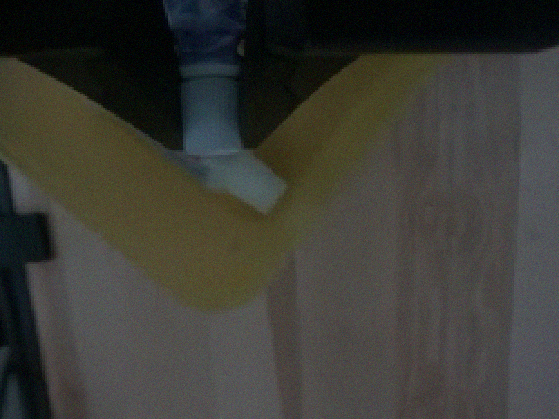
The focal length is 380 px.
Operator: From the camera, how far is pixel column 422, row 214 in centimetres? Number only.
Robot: 16.4
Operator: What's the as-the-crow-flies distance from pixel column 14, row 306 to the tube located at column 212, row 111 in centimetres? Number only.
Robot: 18.6
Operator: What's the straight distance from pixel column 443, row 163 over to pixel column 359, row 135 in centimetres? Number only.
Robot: 3.5
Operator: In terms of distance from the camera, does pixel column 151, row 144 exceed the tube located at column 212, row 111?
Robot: yes
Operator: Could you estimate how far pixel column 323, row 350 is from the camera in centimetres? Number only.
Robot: 18.1
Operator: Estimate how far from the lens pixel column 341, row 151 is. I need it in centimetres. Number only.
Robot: 16.2
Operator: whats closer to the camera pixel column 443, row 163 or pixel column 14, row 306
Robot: pixel column 443, row 163
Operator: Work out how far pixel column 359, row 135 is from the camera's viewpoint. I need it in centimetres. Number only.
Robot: 16.0
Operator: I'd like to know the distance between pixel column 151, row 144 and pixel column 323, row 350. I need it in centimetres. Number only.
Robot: 12.6
